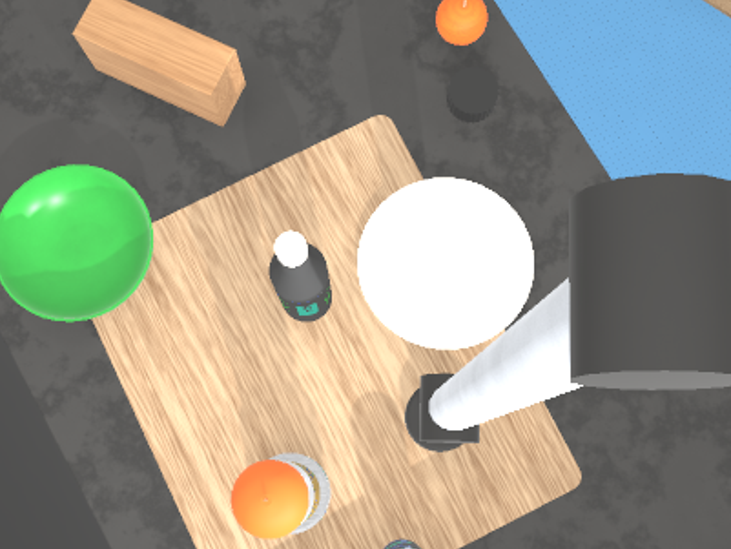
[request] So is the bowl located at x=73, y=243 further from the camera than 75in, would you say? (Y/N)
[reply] N
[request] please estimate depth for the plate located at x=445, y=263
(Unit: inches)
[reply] 40.9in
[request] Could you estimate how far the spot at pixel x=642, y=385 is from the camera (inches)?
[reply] 12.6in
